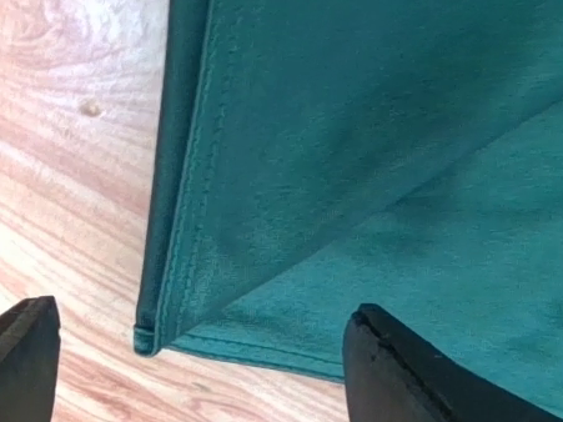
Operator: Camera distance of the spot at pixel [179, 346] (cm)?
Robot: Roughly 23.8 centimetres
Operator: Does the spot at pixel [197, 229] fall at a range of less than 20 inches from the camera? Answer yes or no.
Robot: Yes
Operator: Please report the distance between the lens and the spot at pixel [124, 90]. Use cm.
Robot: Roughly 21.2 centimetres
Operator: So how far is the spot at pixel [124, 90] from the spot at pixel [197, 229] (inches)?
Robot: Roughly 1.7 inches
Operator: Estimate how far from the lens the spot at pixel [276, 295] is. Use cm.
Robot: Roughly 22.7 centimetres
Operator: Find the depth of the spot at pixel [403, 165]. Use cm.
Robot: Roughly 20.8 centimetres
